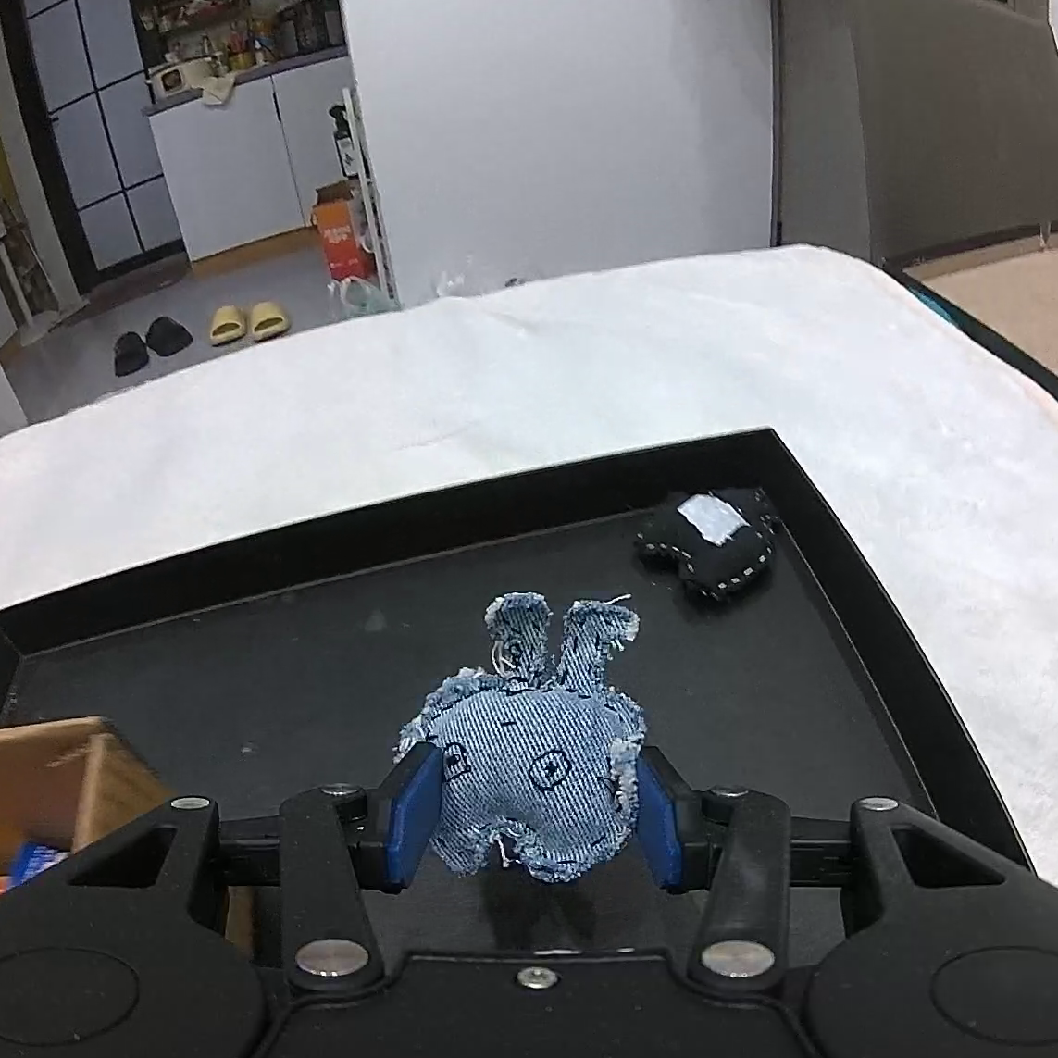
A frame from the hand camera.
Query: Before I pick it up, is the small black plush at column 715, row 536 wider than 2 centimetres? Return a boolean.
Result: true
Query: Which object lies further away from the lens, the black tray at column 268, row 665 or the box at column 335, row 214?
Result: the box
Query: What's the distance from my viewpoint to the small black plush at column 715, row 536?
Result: 25.9 centimetres
